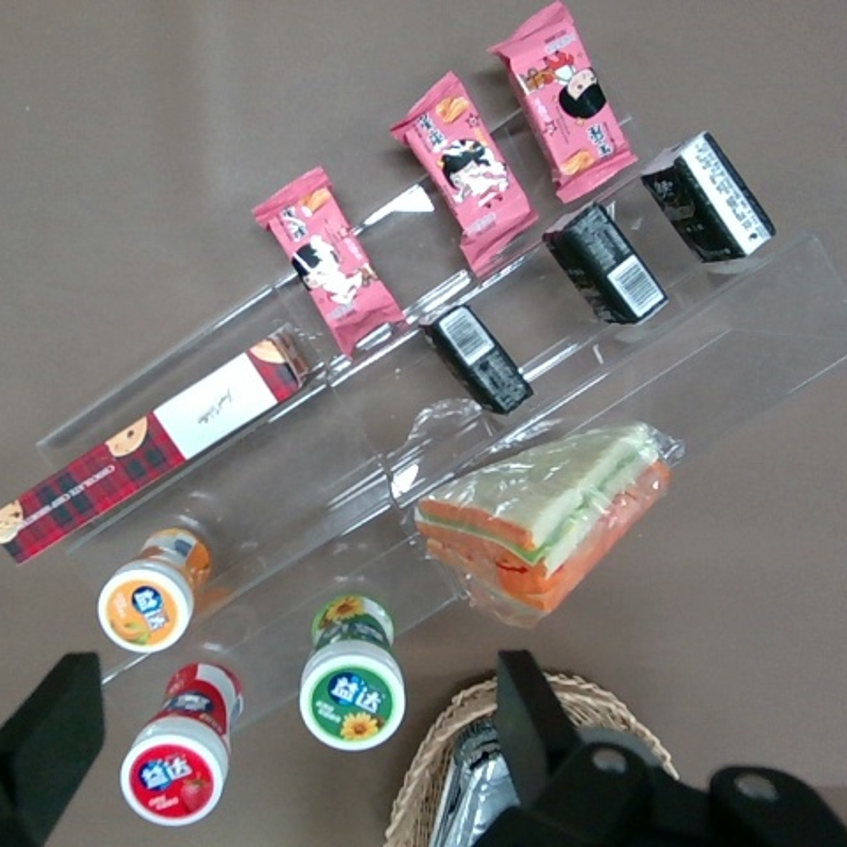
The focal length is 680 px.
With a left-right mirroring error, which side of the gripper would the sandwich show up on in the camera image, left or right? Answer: Left
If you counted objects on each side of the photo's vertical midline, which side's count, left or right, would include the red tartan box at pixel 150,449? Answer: Left
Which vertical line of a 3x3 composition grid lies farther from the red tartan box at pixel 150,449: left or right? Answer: Right
